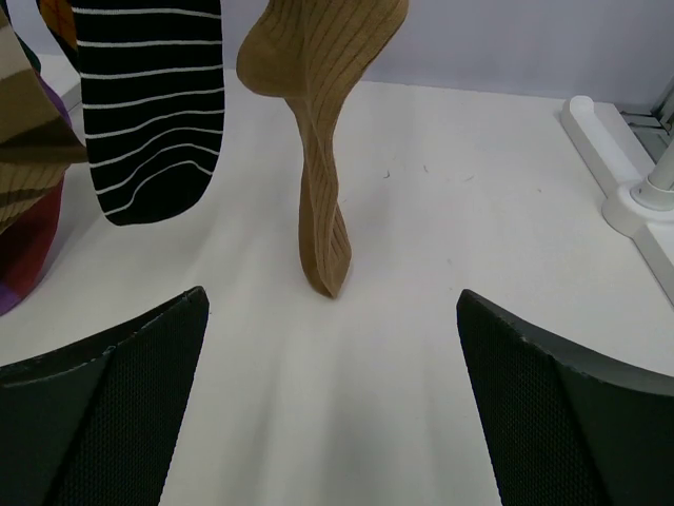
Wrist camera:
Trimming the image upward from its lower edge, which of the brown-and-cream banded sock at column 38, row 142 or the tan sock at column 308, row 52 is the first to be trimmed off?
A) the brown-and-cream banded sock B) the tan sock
A)
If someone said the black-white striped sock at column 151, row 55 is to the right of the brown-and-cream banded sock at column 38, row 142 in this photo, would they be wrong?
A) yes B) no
B)
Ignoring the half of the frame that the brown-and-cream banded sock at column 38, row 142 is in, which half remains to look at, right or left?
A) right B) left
A)
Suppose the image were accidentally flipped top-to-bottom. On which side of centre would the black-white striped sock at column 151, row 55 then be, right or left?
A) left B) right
A)
